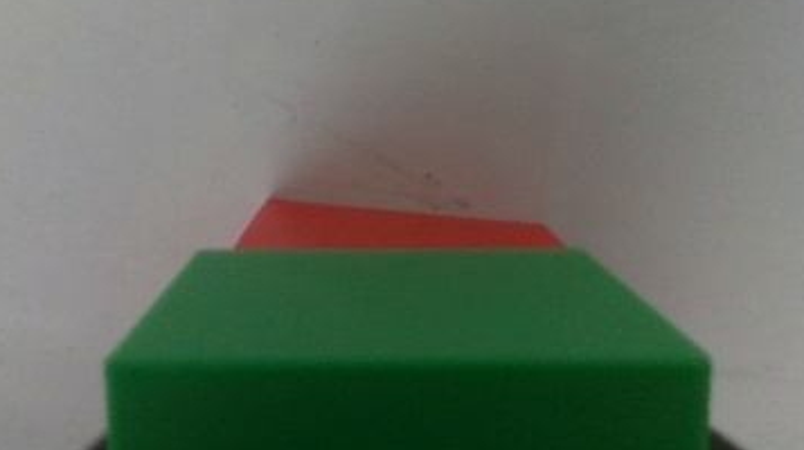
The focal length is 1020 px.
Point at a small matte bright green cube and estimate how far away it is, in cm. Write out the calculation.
Pixel: (408, 419)
Edge pixels: (111, 442), (706, 442)
Span in the image = 706 - 111 = 595 px
Physical span ≈ 5.4 cm
Distance from the camera = focal length · physical span / span in the image = 1020 · 5.4 / 595 = 9.3 cm
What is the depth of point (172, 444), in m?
0.087
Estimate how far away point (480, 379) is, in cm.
8.7
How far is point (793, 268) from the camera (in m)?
0.177
